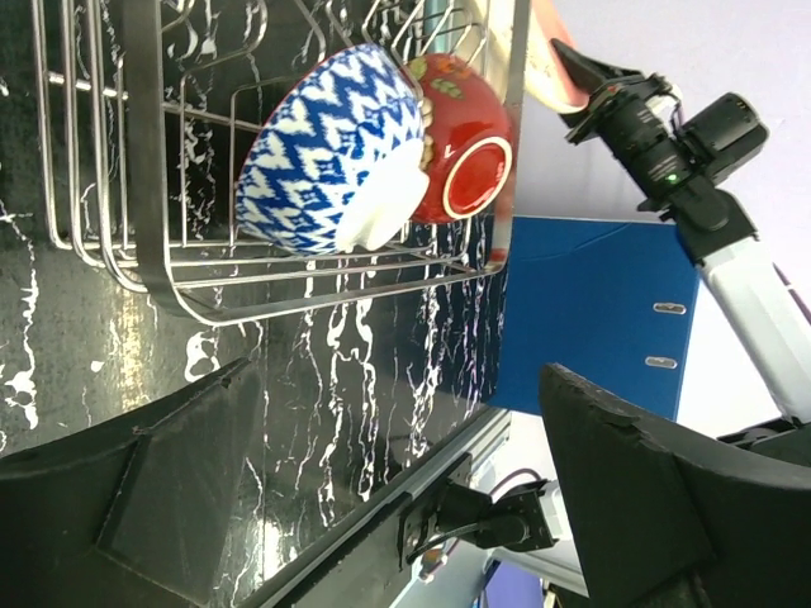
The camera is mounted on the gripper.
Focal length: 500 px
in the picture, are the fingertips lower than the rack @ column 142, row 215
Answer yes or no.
Yes.
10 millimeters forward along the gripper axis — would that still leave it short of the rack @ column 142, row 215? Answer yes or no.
yes
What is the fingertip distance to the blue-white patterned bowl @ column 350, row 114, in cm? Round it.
12 centimeters, roughly.
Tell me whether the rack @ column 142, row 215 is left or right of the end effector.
Left!
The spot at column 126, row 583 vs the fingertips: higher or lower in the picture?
The spot at column 126, row 583 is lower in the picture.
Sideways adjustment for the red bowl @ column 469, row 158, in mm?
It's 40 millimeters to the right.
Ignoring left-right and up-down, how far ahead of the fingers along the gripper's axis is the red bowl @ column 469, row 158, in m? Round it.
Something like 0.19 meters.
